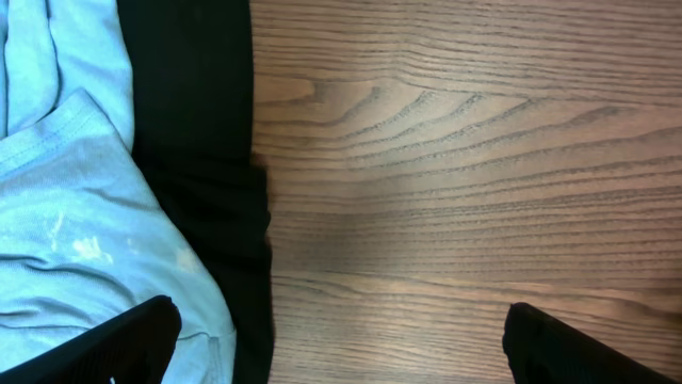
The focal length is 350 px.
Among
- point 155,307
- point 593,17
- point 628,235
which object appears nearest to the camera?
point 155,307

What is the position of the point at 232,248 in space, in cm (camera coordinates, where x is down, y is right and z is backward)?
(3.4, -6.8, -21.4)

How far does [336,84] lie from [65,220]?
17.4 centimetres

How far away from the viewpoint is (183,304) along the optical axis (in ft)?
0.722

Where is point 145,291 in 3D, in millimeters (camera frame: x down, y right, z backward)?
(62, -124, -216)

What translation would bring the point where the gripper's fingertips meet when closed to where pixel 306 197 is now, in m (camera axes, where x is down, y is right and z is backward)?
(-0.031, -0.022, -0.128)

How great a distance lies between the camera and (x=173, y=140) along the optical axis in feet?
0.675

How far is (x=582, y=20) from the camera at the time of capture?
202 mm

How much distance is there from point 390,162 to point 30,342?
246 mm

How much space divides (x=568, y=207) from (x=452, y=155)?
8.4 centimetres

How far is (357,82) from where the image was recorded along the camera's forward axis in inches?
8.29

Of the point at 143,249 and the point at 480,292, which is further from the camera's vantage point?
the point at 480,292

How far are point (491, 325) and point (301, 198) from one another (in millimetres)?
157

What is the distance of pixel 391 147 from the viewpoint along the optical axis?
21.7 cm

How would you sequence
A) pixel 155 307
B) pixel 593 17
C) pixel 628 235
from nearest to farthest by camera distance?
pixel 155 307 < pixel 593 17 < pixel 628 235

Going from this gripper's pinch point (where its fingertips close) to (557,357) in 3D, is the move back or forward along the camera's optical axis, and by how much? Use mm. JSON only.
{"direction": "back", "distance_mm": 22}

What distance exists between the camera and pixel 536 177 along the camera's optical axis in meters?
0.218

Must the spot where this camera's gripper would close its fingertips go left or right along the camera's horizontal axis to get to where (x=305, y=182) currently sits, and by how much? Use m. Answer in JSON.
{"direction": "left", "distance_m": 0.023}

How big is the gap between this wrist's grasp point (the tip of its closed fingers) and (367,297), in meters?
0.145

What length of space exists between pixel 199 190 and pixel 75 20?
0.381 ft

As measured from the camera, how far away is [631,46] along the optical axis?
0.204 meters

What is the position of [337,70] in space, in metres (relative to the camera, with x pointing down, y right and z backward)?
(-0.074, -0.003, -0.210)

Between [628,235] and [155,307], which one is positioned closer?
[155,307]

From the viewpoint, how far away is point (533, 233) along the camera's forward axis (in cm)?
22.5

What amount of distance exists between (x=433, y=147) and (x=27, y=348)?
0.910ft

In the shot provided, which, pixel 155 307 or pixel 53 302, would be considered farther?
pixel 53 302

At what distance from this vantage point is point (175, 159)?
207 millimetres
